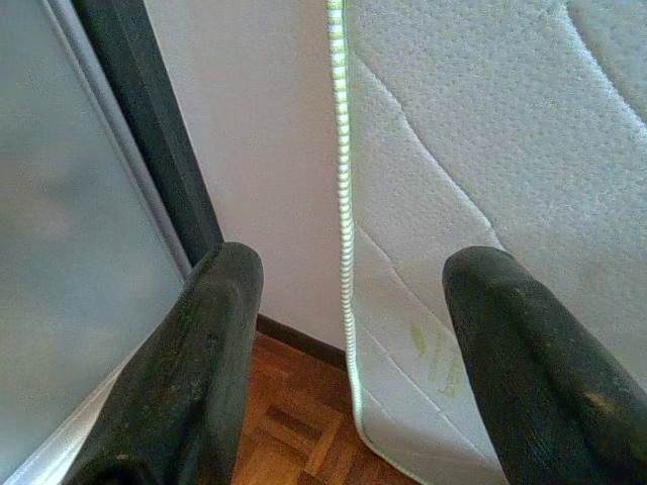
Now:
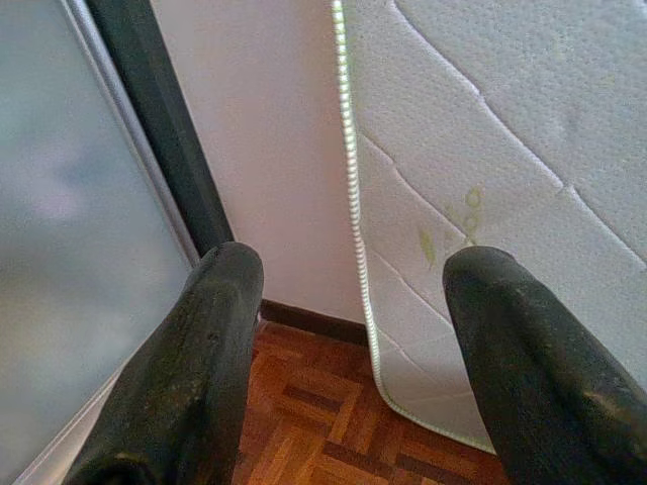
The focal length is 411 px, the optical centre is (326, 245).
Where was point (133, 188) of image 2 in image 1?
[123, 200]
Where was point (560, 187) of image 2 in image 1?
hidden
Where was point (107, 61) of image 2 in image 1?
[97, 71]
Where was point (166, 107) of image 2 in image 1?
[159, 125]
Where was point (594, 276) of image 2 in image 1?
hidden
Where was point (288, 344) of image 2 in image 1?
[275, 359]
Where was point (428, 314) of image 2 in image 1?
[412, 390]
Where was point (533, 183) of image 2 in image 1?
hidden
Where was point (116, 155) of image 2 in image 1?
[105, 167]
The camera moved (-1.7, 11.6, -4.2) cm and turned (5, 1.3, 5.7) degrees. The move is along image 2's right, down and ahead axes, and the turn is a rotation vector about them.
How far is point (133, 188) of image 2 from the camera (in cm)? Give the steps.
In image 1: (123, 200)
Lens distortion: small
Without the rotation = (123, 200) rotated by (-5, -1.3, -5.7) degrees = (110, 257)
Disparity in y = 257 − 188 = 69 px
Pixels from centre = 257 − 245 = 12 px
Depth = (focal length × move down − pixels from centre × move ahead) ÷ disparity = (411 × 11.6 − 12 × (-4.2)) ÷ 69 = (4767.6 − (-50.4)) ÷ 69 = 4818 ÷ 69 = 69.8 cm
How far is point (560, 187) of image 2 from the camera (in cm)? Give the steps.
In image 1: hidden, so can't triangulate
Estimated depth ≈ 34.1 cm
